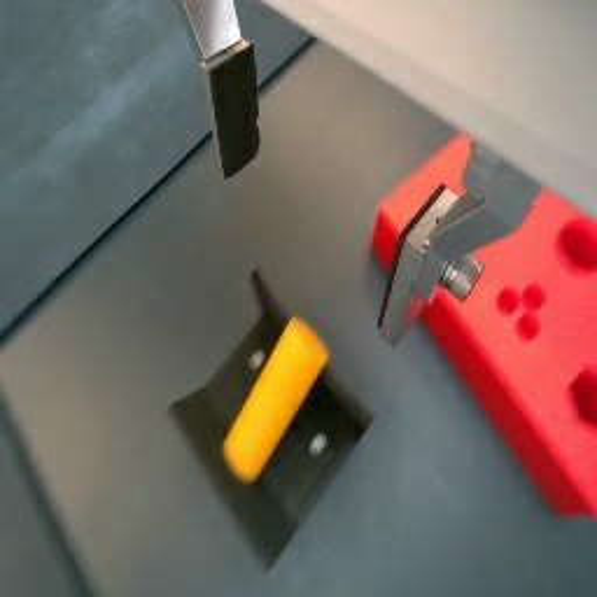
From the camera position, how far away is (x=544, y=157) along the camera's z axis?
6.4cm

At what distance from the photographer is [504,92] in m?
0.07

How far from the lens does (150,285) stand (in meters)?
0.36

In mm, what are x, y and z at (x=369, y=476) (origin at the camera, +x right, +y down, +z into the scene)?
(65, 111, 301)

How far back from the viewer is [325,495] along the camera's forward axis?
11.76 inches

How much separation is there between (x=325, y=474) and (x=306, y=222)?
0.18 meters

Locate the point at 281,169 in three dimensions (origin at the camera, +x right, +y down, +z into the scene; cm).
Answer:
(-1.2, -10.5, 39.4)

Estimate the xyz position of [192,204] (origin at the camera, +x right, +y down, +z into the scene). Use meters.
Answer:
(-0.106, -0.075, 0.387)

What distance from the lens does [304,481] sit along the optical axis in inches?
11.67

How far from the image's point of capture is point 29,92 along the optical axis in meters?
0.33

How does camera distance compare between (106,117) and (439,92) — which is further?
(106,117)

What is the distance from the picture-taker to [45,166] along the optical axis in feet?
1.13

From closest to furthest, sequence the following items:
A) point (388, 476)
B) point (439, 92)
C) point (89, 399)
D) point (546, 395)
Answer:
point (439, 92)
point (546, 395)
point (388, 476)
point (89, 399)

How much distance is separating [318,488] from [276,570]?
5.7 cm

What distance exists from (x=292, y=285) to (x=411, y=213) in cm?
11.9

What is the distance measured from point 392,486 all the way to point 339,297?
0.13 metres

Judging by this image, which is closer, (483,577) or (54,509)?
(483,577)

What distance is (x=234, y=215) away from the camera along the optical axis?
0.38 metres

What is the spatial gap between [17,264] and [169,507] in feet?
0.75

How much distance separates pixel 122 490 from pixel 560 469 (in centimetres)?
34.1

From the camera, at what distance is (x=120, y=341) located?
1.139 ft

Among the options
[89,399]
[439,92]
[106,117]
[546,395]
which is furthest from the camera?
[106,117]
